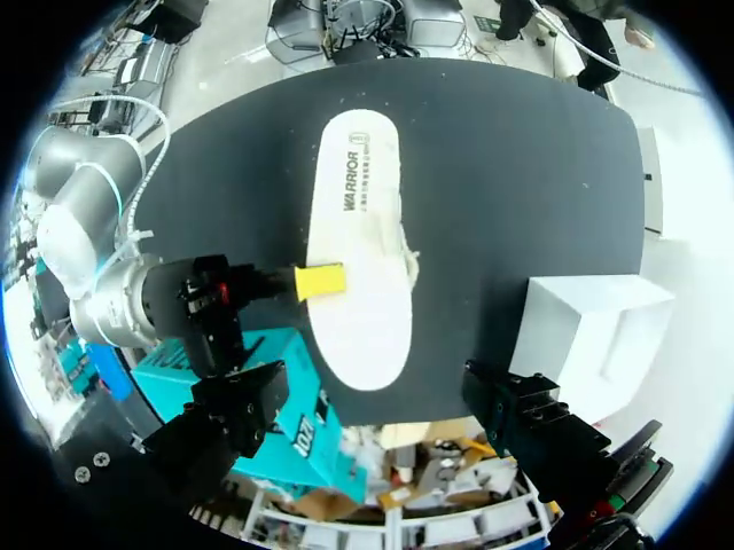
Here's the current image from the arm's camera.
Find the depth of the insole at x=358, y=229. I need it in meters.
0.185 m.
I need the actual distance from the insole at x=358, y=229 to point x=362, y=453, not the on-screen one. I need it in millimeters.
1643 mm.
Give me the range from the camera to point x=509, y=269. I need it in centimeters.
34.2 cm.
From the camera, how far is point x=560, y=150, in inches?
10.5 in.
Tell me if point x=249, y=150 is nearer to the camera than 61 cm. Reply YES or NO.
YES.
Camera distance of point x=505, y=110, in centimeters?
25.8 cm.
